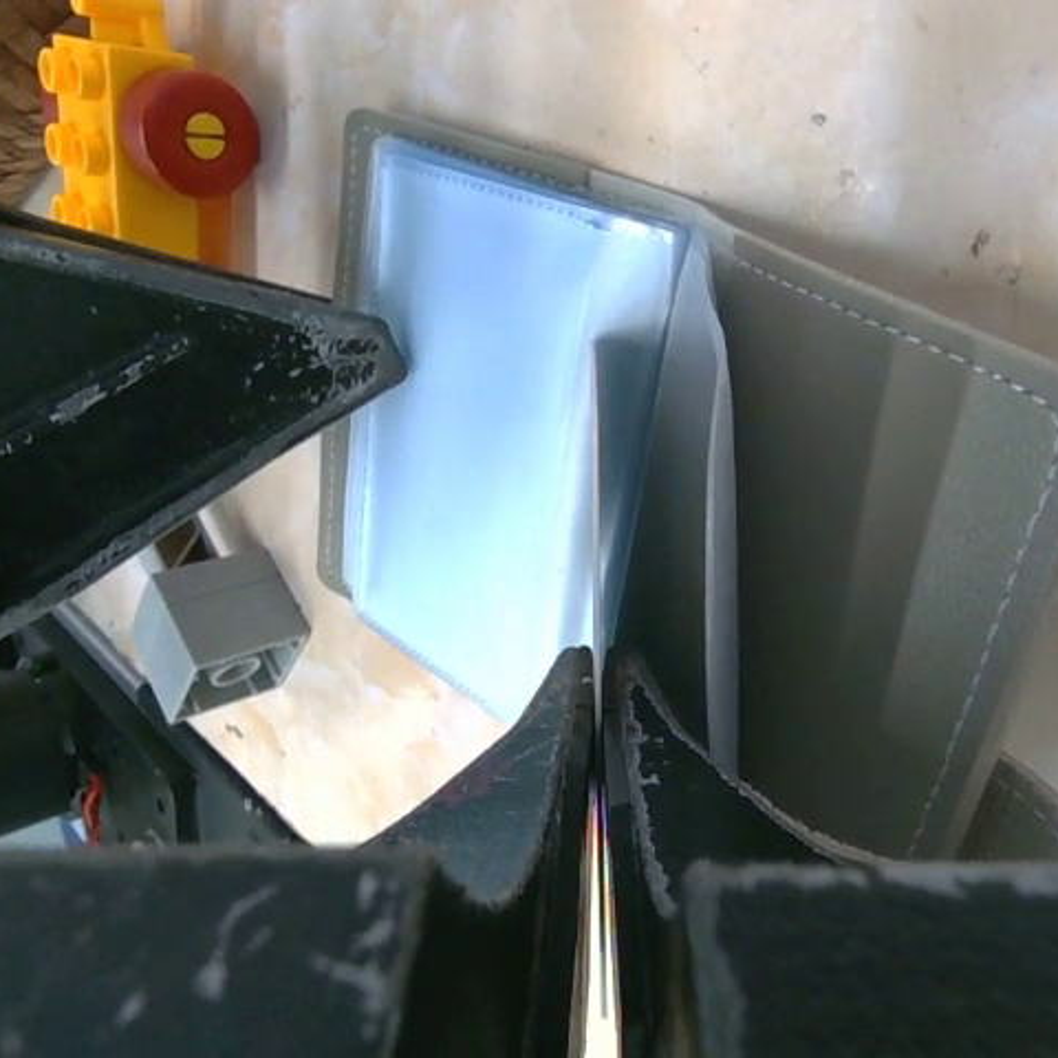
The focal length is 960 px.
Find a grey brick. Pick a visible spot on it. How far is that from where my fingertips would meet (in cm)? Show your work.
Where the fingertips would meet: pixel (603, 667), depth ≈ 14.9 cm
Grey brick: pixel (217, 631), depth ≈ 24.3 cm
Forward = object depth - fingertip depth = 24.3 - 14.9 = 9.4 cm
Right of the fingertips ≈ -10.1 cm
Down from the fingertips ≈ 0.4 cm
Distance = √(forward² + right² + down²) = √(9.4² + (-10.1)² + 0.4²) = 13.8 cm
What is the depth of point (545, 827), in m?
0.080
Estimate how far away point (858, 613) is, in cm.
12.1
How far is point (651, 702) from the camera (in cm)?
11.5
